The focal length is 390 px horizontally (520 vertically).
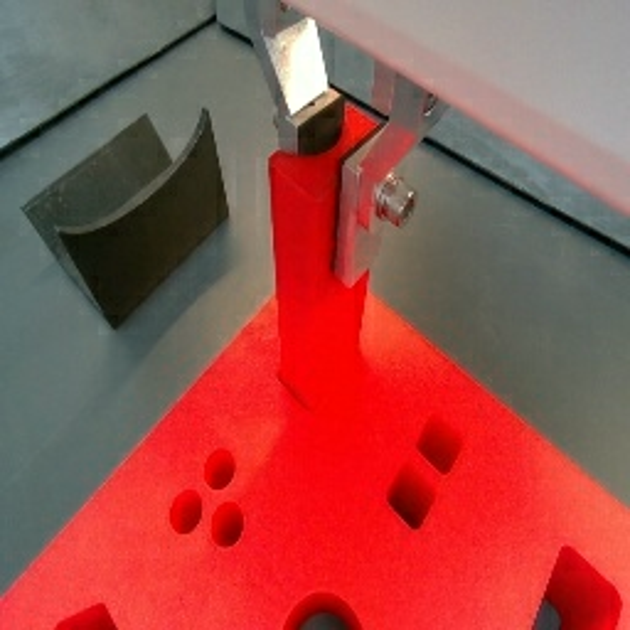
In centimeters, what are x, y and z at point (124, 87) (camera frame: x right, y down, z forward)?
(-21.1, -19.9, 44.0)

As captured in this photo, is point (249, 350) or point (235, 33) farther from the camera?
point (235, 33)

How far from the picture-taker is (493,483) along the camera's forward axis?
175mm

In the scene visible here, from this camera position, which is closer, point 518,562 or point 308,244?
point 308,244

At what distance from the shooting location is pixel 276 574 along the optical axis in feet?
0.533

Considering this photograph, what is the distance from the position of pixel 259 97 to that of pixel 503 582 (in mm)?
393

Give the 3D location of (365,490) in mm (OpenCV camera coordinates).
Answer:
(27, 60, 176)

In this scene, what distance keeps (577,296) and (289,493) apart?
0.244m

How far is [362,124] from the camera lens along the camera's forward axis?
131 mm

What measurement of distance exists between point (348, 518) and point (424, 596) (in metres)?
0.038

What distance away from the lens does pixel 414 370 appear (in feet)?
0.667

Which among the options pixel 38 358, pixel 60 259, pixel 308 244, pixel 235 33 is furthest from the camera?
pixel 235 33

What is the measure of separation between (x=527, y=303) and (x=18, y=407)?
364 millimetres

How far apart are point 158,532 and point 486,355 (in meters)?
0.217

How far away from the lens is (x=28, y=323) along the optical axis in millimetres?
292

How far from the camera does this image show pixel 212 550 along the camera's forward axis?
0.168 m

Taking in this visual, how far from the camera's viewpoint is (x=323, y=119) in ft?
0.399

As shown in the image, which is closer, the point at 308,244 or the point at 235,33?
the point at 308,244

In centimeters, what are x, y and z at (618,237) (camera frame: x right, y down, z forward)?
(24.3, -4.7, 29.7)

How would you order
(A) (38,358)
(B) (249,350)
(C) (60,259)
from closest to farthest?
(B) (249,350)
(A) (38,358)
(C) (60,259)

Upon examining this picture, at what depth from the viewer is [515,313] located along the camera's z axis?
0.278 m

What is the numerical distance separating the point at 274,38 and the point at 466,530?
0.162 meters

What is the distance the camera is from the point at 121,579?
0.164m
